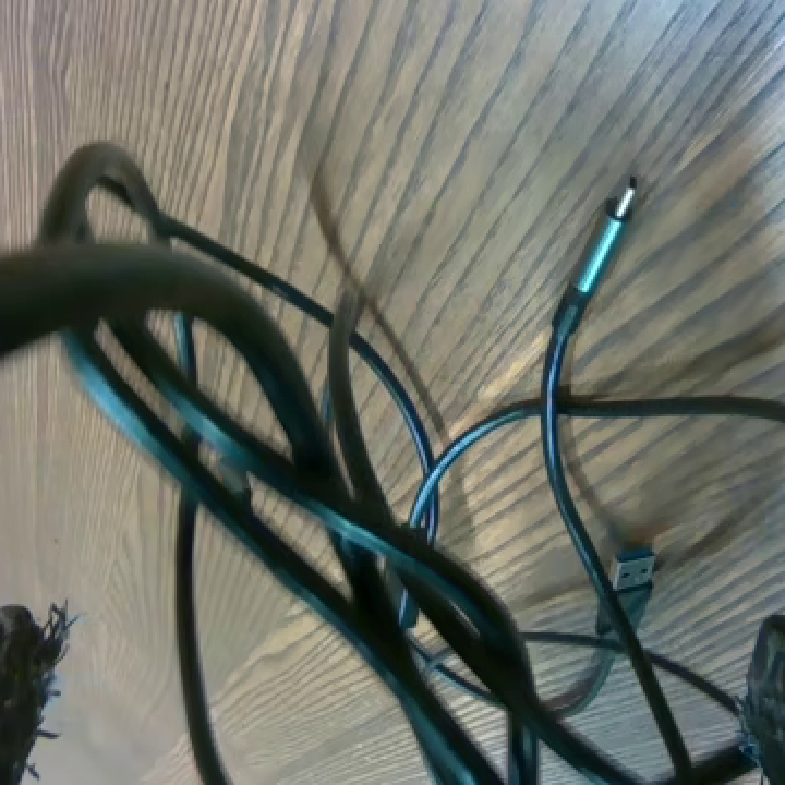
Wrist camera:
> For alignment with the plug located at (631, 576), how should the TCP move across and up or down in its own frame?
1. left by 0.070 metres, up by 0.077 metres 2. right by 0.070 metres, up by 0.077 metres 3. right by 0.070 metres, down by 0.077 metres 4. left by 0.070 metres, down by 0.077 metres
3
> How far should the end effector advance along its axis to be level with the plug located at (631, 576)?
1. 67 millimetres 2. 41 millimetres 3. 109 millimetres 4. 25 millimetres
3
